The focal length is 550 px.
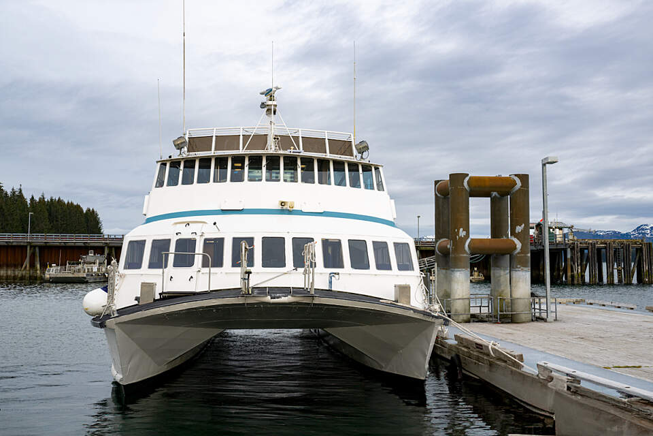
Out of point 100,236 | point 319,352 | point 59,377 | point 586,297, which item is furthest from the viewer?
point 100,236

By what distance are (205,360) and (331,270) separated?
6371mm

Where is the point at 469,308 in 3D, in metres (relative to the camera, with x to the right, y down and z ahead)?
(4.98, 3.14, 19.22)

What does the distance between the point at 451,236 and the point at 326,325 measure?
30.0 ft

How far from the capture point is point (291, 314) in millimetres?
10562

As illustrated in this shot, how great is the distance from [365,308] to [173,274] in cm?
412

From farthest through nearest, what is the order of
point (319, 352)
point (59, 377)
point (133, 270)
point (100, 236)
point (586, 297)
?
1. point (100, 236)
2. point (586, 297)
3. point (319, 352)
4. point (59, 377)
5. point (133, 270)

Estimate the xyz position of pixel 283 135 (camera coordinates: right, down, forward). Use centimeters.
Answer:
(-116, -223, 1505)

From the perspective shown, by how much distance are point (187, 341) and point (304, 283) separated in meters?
3.01

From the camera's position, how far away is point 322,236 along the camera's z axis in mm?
11758

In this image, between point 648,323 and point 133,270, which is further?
point 648,323

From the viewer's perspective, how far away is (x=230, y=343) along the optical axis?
759 inches

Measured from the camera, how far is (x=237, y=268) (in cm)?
1126

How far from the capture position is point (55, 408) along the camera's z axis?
36.5 ft

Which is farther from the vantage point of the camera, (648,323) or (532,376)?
(648,323)

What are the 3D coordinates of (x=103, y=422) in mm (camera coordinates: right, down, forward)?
(-4090, 3740, 10141)

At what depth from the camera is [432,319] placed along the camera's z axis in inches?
416

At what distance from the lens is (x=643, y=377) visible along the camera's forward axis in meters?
9.72

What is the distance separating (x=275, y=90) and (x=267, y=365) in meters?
7.80

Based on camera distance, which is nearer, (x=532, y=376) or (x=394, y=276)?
(x=532, y=376)

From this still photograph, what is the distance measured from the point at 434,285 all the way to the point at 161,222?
625 cm

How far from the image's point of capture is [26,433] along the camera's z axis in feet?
30.9

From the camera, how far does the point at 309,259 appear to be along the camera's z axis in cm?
1044
